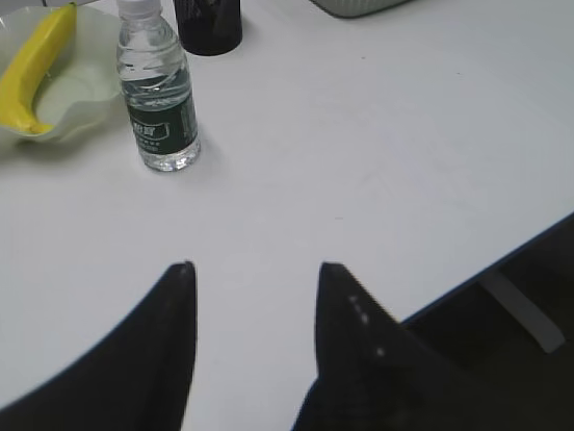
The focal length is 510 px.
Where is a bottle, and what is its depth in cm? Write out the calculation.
Position in the image: (154, 74)
Opposite edges: (121, 82), (187, 68)
Size in pixels = sqrt((187 - 121)**2 + (82 - 68)**2) = 67 px
Physical size ~ 5.5 cm
Distance = focal length * physical size / size in pixels = 510 * 5.5 / 67 = 41.9 cm
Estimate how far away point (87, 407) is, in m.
0.065
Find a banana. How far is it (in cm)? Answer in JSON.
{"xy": [20, 81], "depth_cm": 52.8}
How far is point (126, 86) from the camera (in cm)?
41.8
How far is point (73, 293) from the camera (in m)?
0.401
